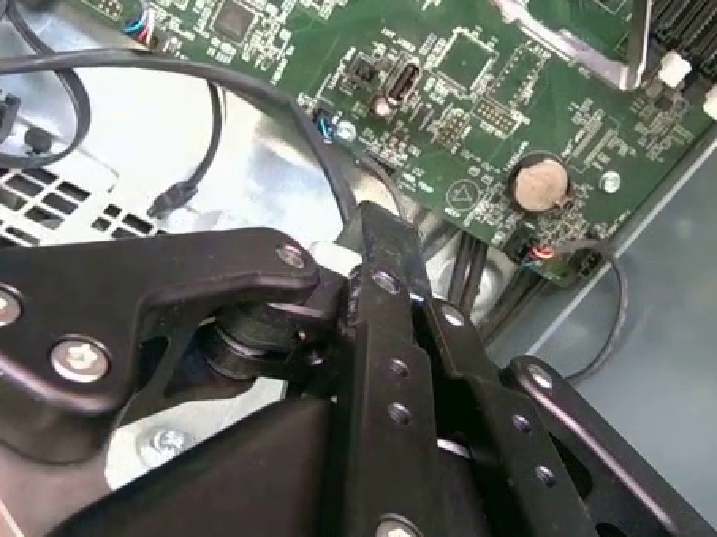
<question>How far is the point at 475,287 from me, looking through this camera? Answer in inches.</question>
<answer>10.5in.</answer>
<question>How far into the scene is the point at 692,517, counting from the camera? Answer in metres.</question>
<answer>0.104m.</answer>
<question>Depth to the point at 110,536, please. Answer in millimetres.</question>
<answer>58mm.</answer>
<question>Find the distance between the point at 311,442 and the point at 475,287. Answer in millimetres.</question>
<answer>193mm.</answer>
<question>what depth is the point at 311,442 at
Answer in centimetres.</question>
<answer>8.3cm.</answer>
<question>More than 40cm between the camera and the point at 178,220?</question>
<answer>Nope.</answer>
